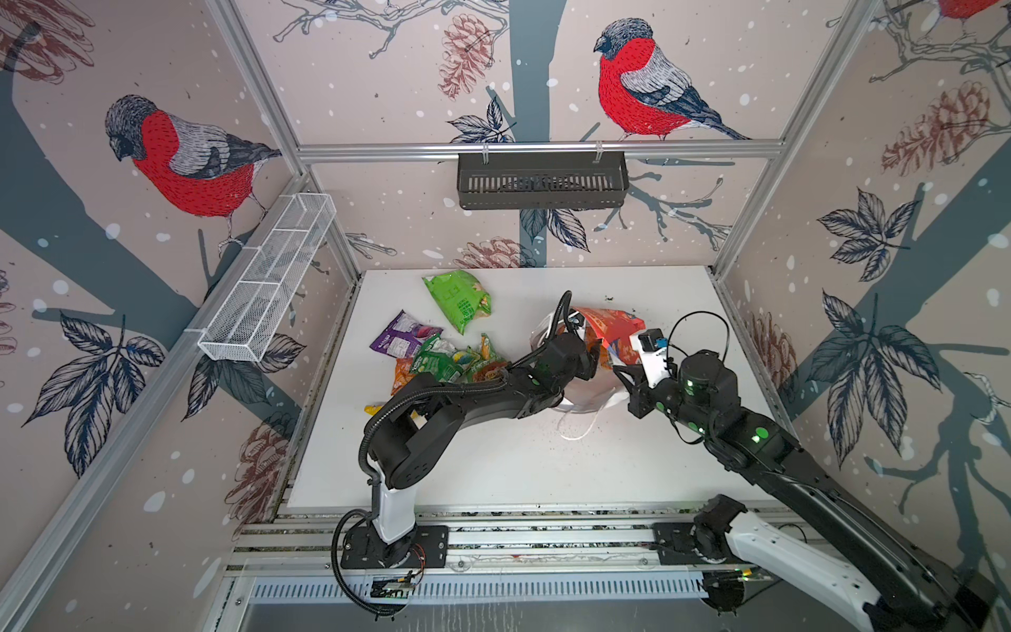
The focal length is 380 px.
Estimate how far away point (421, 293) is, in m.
1.123
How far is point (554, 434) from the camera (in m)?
0.892
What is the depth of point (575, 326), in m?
0.749
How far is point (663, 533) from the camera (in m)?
0.753
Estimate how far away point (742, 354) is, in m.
1.037
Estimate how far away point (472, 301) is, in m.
1.069
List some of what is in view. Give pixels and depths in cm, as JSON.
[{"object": "bright green chips bag", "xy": [464, 298], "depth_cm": 106.4}]
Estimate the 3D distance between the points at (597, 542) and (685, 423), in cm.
35.0
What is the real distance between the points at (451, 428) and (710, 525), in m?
0.496
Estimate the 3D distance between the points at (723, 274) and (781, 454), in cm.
87.5
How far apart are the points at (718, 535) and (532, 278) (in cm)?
81.3
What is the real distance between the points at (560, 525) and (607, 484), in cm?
13.3
